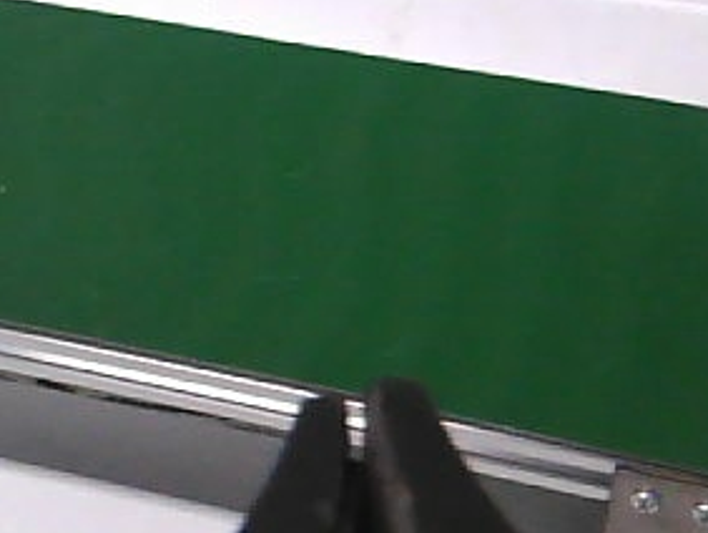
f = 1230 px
If you measured from the camera, would the spot at (307,456) or the spot at (194,431) be closer?
The spot at (307,456).

Let me know the depth of the spot at (119,360). (in centimetres)
~35.5 centimetres.

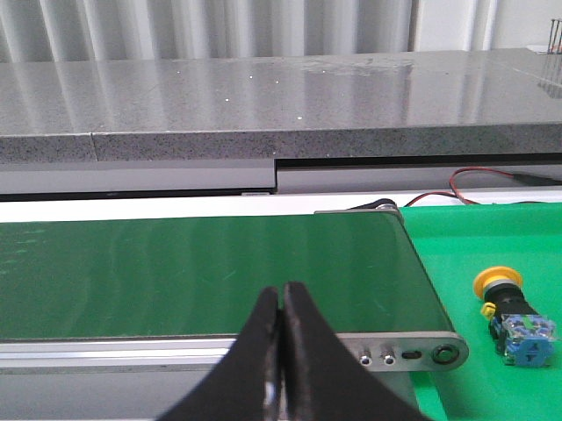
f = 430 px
If you measured from the camera, would the button at pixel (511,314) or the bright green mat at pixel (492,238) be closer?
The button.

Let me know the depth of the green conveyor belt at pixel (203,273). (in centimetres)
~31.9 centimetres.

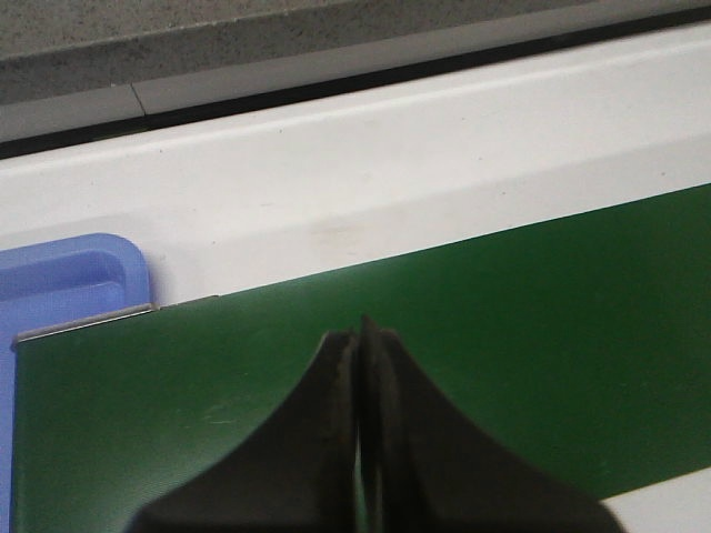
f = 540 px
If you measured from the camera, would the spot at (642,300) or the spot at (566,160) be closer?
The spot at (642,300).

Let me know the depth of the blue tray at pixel (67,284). (in centimetres)
~37.2 centimetres.

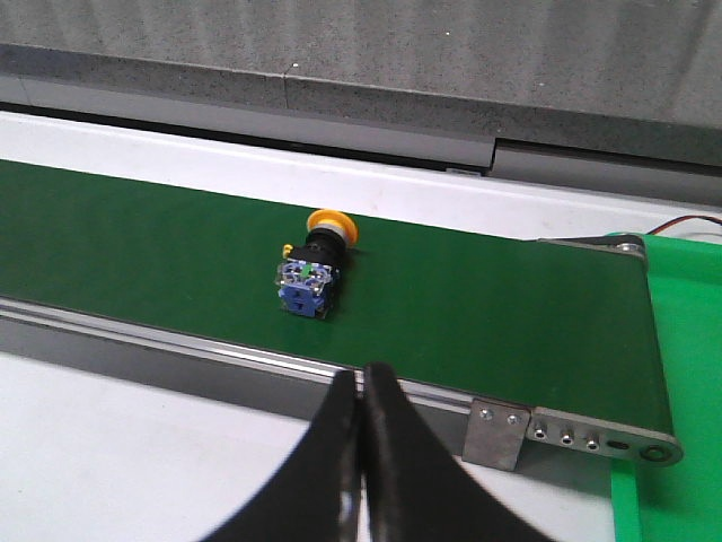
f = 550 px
If you measured from the camera, would the spot at (173,51) or the spot at (590,119) be closer?
The spot at (590,119).

Let me know the depth of the spot at (188,278). (in centimetres)
~39.5 centimetres.

